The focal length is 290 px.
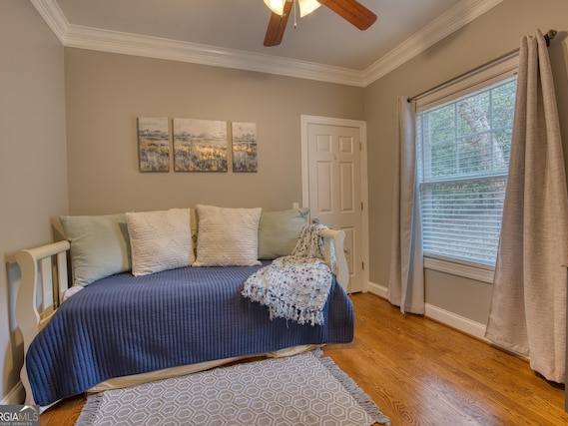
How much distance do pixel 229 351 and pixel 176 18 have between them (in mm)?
2365

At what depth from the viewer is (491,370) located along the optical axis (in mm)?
1645

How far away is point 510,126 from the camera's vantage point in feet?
5.89

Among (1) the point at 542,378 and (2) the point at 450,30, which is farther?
(2) the point at 450,30

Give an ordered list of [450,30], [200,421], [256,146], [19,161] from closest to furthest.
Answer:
[200,421], [19,161], [450,30], [256,146]

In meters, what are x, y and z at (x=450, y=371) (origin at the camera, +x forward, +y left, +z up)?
(1.65, -0.99, -0.94)

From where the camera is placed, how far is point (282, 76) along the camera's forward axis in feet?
9.37

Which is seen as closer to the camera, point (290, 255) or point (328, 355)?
point (328, 355)

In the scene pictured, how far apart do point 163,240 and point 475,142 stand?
236 cm

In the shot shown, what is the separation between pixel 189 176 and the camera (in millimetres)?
2594

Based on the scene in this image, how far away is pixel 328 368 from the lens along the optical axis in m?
1.72

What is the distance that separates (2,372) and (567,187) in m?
3.06

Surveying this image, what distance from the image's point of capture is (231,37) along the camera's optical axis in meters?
2.42

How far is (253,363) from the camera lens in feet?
5.96

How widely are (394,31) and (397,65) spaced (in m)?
0.38

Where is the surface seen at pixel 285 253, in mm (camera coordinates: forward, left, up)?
(2396, -20, -341)

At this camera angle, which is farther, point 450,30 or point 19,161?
point 450,30

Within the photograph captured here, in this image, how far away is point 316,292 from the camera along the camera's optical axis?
181cm

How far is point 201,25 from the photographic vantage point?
2255 mm

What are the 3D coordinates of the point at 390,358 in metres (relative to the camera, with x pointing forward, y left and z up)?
(1.82, -0.69, -0.94)

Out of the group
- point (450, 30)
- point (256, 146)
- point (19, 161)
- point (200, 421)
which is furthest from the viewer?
point (256, 146)

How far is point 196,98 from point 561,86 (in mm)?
2580

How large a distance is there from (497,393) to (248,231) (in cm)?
180
